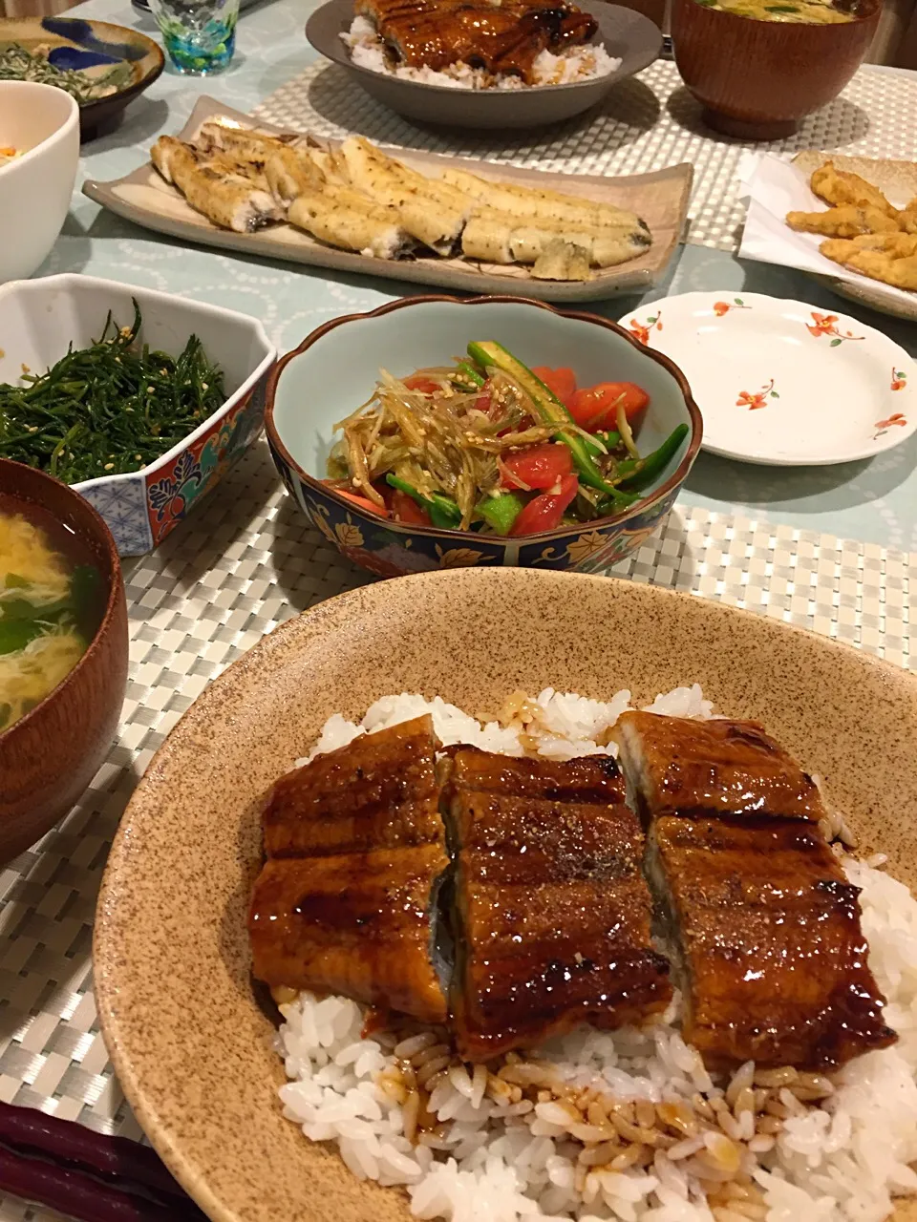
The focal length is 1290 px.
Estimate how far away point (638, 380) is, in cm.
45.8
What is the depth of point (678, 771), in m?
0.337
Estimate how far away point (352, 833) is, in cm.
32.8
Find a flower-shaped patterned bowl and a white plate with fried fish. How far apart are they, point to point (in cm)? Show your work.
Flower-shaped patterned bowl: at (437, 341), depth: about 47.9 cm
White plate with fried fish: at (401, 210), depth: about 57.5 cm
Gap in the image plane: about 8.1 cm
Depth gap = 57.5 - 47.9 = 9.6 cm
Straight-line distance = sqrt(gap in the image plane^2 + depth gap^2) = sqrt(8.1^2 + 9.6^2) = 12.6 cm
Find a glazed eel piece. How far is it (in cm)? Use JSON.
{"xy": [751, 895], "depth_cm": 32.0}
